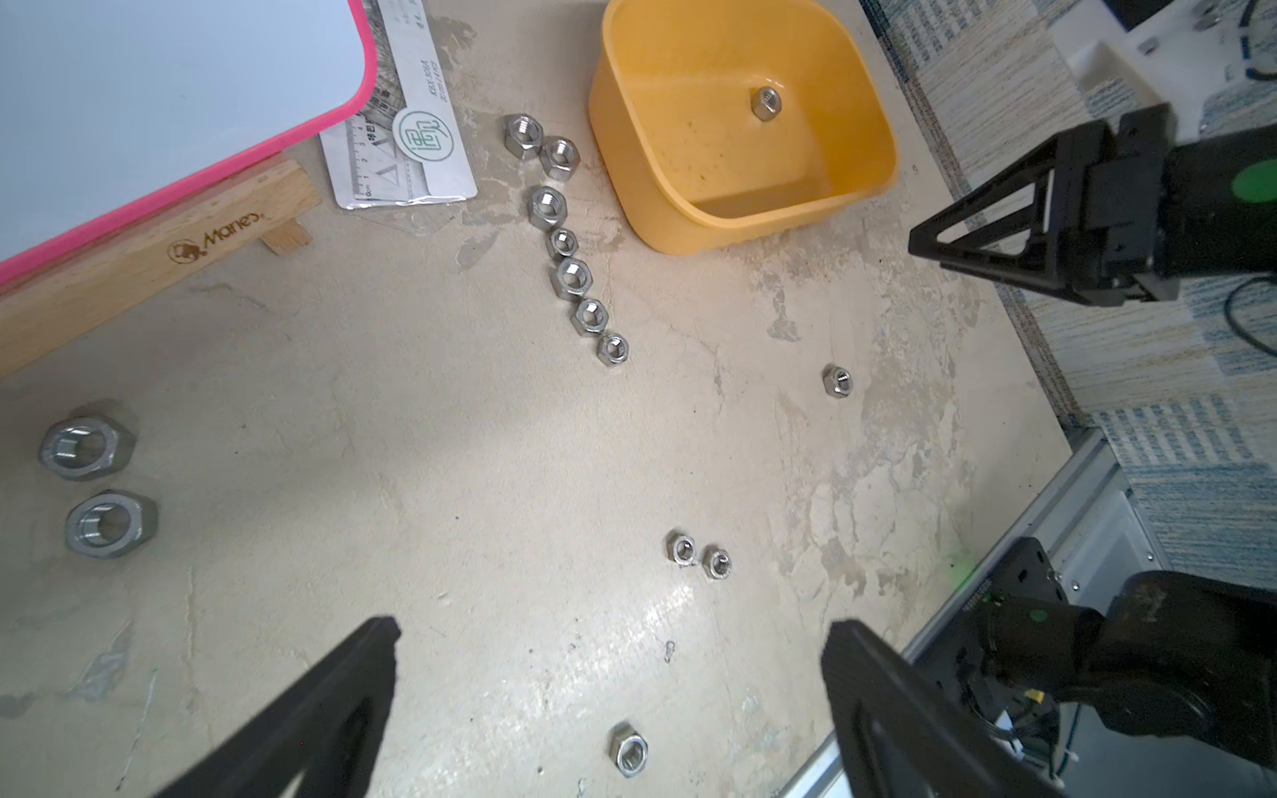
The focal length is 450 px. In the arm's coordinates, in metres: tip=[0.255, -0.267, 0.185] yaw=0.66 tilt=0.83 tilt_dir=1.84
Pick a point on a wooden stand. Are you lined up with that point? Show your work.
Wooden stand: pixel (126, 267)
Going straight down, the gripper lands at: (504, 572)
Offset right in the picture: about -0.153 m
Offset up in the picture: about 0.109 m
Picture right, in the arm's axes = (cos(yaw), sin(yaw)) = (cos(0.66), sin(0.66)) = (0.790, 0.613)
Picture up, in the arm's axes = (-sin(yaw), cos(yaw)) = (-0.613, 0.790)
Move = offset right * picture right + offset up * picture up = -0.153 * (0.790, 0.613) + 0.109 * (-0.613, 0.790) = (-0.188, -0.008) m
New position = tip + move = (0.255, -0.267) + (-0.188, -0.008) = (0.067, -0.275) m
Distance to move = sqrt((-0.188)^2 + (-0.008)^2) = 0.188 m
Lined up (within 0.02 m)? 0.188 >= 0.02, so no
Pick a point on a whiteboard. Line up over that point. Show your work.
Whiteboard: pixel (143, 90)
Going straight down, the gripper lands at: (504, 572)
Offset right in the picture: about -0.148 m
Offset up in the picture: about 0.162 m
Picture right, in the arm's axes = (cos(yaw), sin(yaw)) = (cos(0.66), sin(0.66)) = (0.790, 0.613)
Picture up, in the arm's axes = (-sin(yaw), cos(yaw)) = (-0.613, 0.790)
Move = offset right * picture right + offset up * picture up = -0.148 * (0.790, 0.613) + 0.162 * (-0.613, 0.790) = (-0.216, 0.037) m
New position = tip + move = (0.255, -0.267) + (-0.216, 0.037) = (0.039, -0.230) m
Distance to move = sqrt((-0.216)^2 + 0.037^2) = 0.219 m
Lined up before moving (within 0.02 m)? 0.219 >= 0.02, so no
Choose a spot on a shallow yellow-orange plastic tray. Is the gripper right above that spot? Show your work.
Shallow yellow-orange plastic tray: pixel (720, 178)
Going straight down, the gripper lands at: (504, 572)
Offset right in the picture: about 0.150 m
Offset up in the picture: about 0.273 m
Picture right, in the arm's axes = (cos(yaw), sin(yaw)) = (cos(0.66), sin(0.66)) = (0.790, 0.613)
Picture up, in the arm's axes = (-sin(yaw), cos(yaw)) = (-0.613, 0.790)
Move = offset right * picture right + offset up * picture up = 0.150 * (0.790, 0.613) + 0.273 * (-0.613, 0.790) = (-0.049, 0.308) m
New position = tip + move = (0.255, -0.267) + (-0.049, 0.308) = (0.206, 0.041) m
Distance to move = sqrt((-0.049)^2 + 0.308^2) = 0.312 m
Lined up (within 0.02 m)? 0.312 >= 0.02, so no
